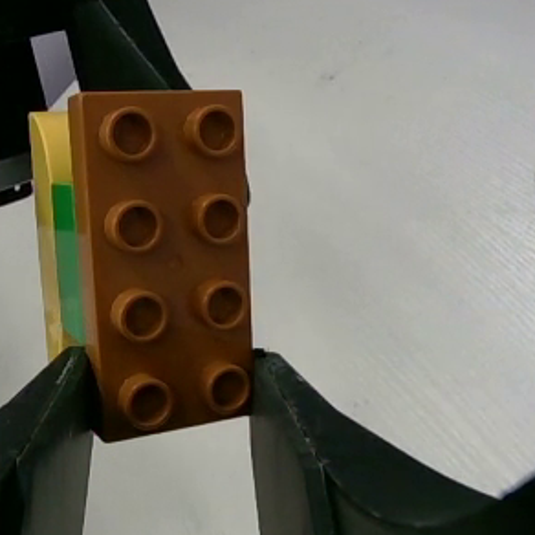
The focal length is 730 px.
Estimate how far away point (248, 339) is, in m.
0.14
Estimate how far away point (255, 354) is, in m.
0.14
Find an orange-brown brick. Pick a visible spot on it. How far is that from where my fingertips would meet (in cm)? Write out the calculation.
Where the fingertips would meet: pixel (171, 364), depth ≈ 14.9 cm
Orange-brown brick: pixel (174, 257), depth ≈ 13.1 cm
Ahead = object depth − fingertip depth = 13.1 − 14.9 = -1.8 cm
Right of the fingertips ≈ 0.1 cm
Down from the fingertips ≈ -2.2 cm
Distance = √(ahead² + right² + down²) = √((-1.8)² + 0.1² + (-2.2)²) = 2.8 cm
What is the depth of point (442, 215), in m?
0.46
